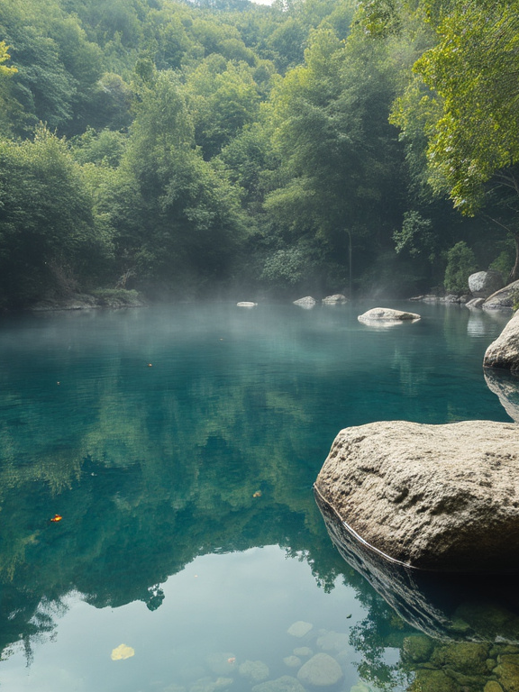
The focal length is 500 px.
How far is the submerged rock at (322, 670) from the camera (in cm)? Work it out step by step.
Endpoints: (296, 674), (343, 674)
Real span ≈ 19.2 cm
Span in pixels = 343 - 296 = 47 px
Distance from the camera = focal length × real span / span in pixels = 500 × 19.2 / 47 = 204.3 cm
